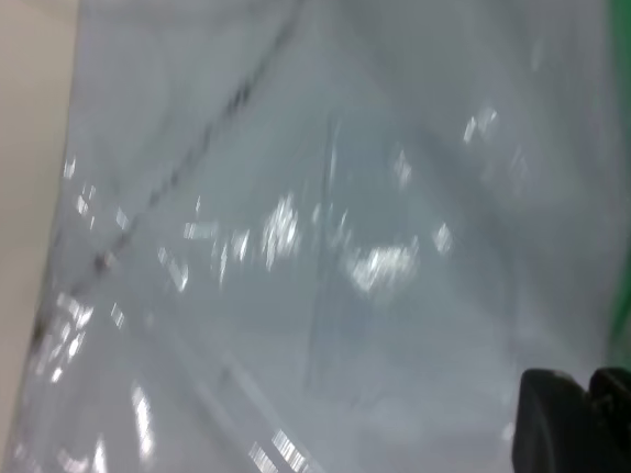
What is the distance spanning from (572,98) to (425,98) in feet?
0.155

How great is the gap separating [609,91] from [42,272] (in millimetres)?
212

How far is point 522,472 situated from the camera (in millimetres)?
122

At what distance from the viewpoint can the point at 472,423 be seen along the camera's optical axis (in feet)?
0.731

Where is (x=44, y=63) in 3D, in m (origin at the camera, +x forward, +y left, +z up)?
(0.264, 0.107, 0.068)

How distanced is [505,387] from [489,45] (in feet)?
0.382

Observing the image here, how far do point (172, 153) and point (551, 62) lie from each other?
137 millimetres

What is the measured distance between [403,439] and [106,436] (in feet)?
0.356

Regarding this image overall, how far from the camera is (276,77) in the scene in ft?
0.803

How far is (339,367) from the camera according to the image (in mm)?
231

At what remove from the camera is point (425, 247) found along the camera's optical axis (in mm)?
231

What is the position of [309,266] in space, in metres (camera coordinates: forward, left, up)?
(0.236, 0.002, -0.010)

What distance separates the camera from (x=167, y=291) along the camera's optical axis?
9.68 inches

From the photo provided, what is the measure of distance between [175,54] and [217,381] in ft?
0.404

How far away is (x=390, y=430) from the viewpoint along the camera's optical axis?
0.226m

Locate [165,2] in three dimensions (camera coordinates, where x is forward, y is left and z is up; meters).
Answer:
(0.256, 0.057, 0.090)

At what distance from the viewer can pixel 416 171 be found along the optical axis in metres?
0.231

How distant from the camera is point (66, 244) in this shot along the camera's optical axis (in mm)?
256
